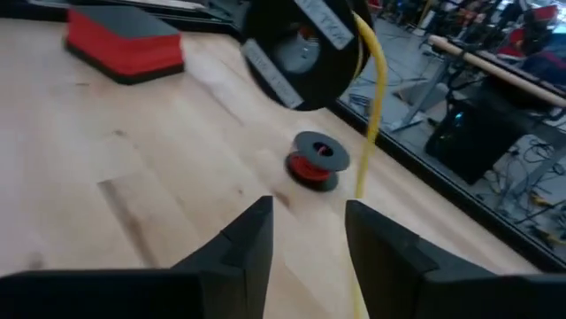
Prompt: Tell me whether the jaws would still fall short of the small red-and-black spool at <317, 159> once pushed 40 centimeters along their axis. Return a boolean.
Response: false

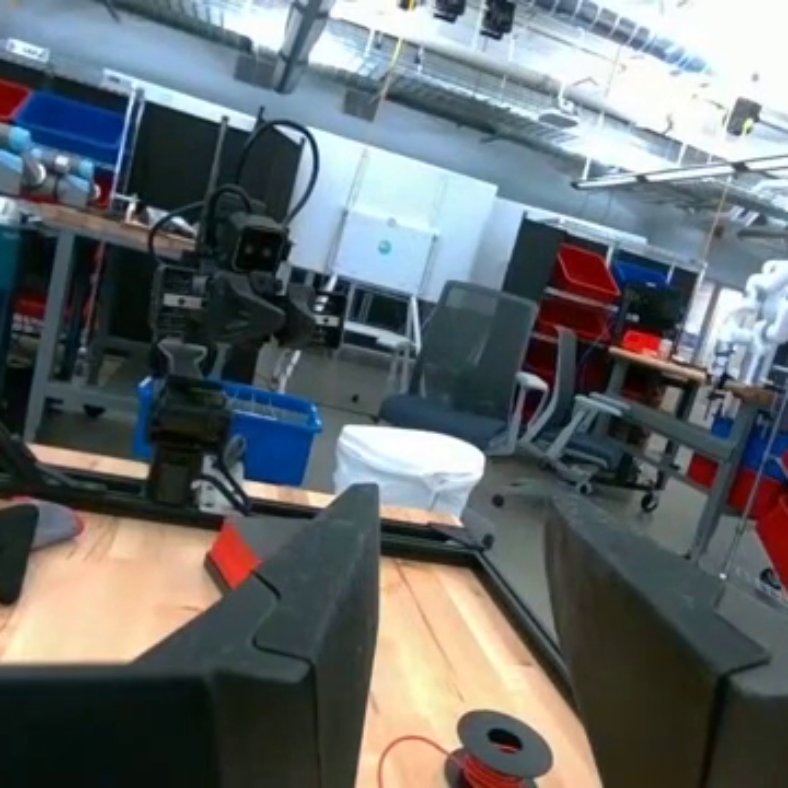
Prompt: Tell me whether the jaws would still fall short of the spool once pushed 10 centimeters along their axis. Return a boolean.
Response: true

